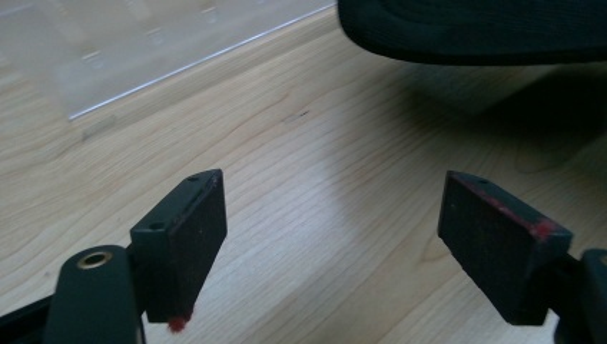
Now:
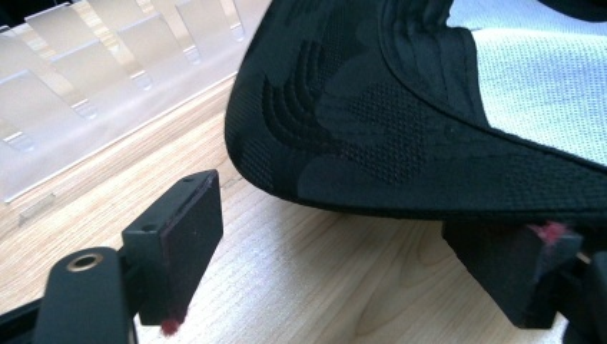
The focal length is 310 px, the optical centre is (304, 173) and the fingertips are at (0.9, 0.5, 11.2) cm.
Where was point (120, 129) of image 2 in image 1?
[181, 62]
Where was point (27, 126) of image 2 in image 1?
[103, 44]
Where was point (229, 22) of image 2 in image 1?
out of view
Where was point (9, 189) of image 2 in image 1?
[72, 108]
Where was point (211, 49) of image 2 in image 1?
out of view
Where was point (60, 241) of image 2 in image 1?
[123, 157]
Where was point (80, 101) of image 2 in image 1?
[155, 28]
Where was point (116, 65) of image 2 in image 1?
out of view
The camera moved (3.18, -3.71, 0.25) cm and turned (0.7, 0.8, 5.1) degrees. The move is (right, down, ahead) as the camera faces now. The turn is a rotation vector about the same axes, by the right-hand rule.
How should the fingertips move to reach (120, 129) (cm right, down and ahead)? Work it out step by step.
Same point in image 1: (181, 62)
Lens distortion: small
Corrected for the turn = (181, 62) rotated by (-0.7, -0.8, -5.1) degrees = (167, 77)
Shift in y = 77 - 129 = -52 px
Pixels from centre = 77 - 173 = -96 px
Depth = (focal length * move down - pixels from centre * move ahead) / shift = (310 * (-3.71) - (-96) * 0.25) / (-52) = (-1150.1 - (-24)) / (-52) = -1126.1 / (-52) = 21.7 cm
Right of the camera = (x - centre x) * depth / focal length = (120 - 304) * 21.7 / 310 = -12.9 cm
Down from the camera = (y - centre y) * depth / focal length = (129 - 173) * 21.7 / 310 = -3.1 cm
Offset = (right, down, depth) - fingertips = (-12.9, -3.1, 21.7) - (0.9, 0.5, 11.2) = (-13.8, -3.6, 10.5) cm
If I closed now, would that point be between the fingertips? no
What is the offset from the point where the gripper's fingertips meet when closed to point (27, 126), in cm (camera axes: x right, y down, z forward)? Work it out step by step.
Same point in image 1: (103, 44)
Lens distortion: small
Corrected for the turn = (103, 44) rotated by (-0.7, -0.8, -5.1) degrees = (87, 66)
Shift in x = 87 - 27 = 60 px
Pixels from centre = 87 - 304 = -217 px
Depth = (focal length * move right - pixels from centre * move ahead) / shift = (310 * 3.18 - (-217) * 0.25) / 60 = (985.8 - (-54.25)) / 60 = 1040.05 / 60 = 17.3 cm
Right of the camera ~ -15.6 cm
Down from the camera ~ -2.7 cm
Offset = (right, down, depth) - fingertips = (-15.6, -2.7, 17.3) - (0.9, 0.5, 11.2) = (-16.5, -3.2, 6.1) cm
If I closed now, would that point be between the fingertips? no
